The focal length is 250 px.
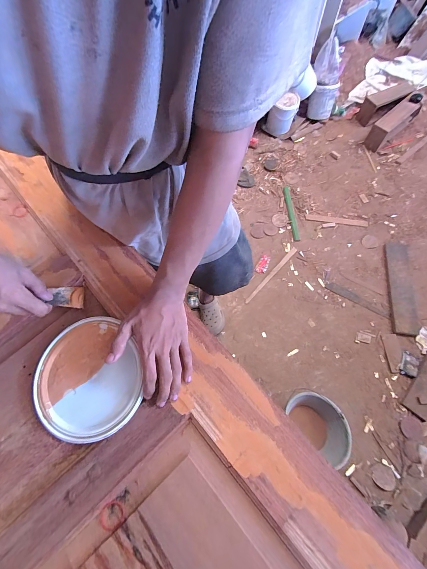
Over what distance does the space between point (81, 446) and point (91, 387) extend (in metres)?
0.081

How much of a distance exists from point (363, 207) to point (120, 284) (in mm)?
1645

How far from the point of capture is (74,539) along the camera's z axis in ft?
1.066

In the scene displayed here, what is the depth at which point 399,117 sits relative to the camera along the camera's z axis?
1.725 m

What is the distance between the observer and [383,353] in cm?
120.9

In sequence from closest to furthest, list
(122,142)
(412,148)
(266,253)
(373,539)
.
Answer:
(122,142)
(373,539)
(266,253)
(412,148)

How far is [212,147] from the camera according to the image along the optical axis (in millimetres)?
245

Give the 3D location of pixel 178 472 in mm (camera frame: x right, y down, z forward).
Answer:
(-49, 262, 342)

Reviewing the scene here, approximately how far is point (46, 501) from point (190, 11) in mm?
552

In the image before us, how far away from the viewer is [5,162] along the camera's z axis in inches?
21.97

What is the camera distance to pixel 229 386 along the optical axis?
0.372 metres

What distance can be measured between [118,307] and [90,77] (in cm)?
31.0

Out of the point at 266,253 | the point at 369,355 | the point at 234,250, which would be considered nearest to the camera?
the point at 234,250

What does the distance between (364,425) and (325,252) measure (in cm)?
89.1

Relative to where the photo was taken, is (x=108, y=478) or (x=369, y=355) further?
(x=369, y=355)

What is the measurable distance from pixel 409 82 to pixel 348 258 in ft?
5.759

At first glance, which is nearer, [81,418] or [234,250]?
[81,418]

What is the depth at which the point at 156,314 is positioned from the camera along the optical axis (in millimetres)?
367

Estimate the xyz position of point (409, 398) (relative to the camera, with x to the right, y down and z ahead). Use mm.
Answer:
(895, 522, 1122)

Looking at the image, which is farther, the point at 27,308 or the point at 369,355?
the point at 369,355

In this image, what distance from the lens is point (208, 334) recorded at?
401 mm

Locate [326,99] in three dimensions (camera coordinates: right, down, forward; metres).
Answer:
(0.821, -1.348, 1.791)

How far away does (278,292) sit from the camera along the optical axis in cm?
134.5
